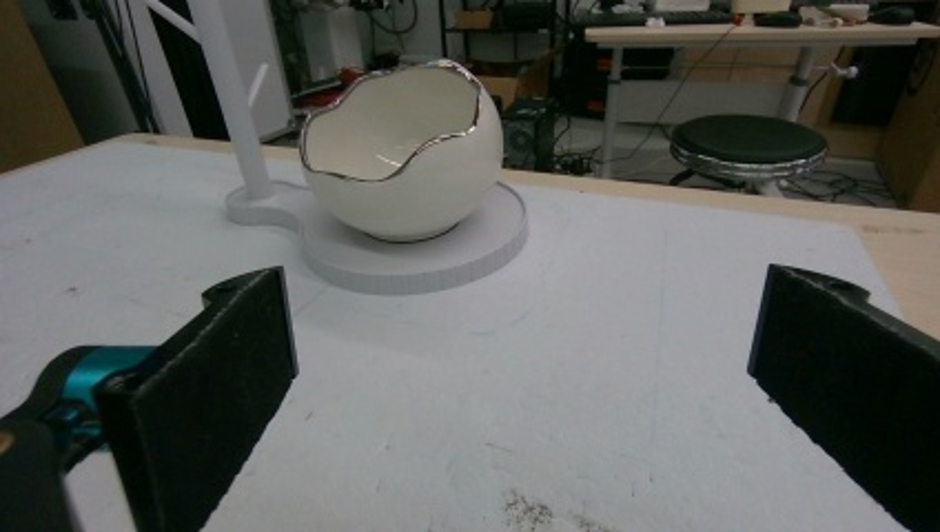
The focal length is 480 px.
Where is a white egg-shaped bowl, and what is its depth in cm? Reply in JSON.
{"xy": [402, 142], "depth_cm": 35.7}
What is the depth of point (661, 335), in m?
0.256
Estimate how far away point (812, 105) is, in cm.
205.2
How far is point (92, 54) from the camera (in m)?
1.601
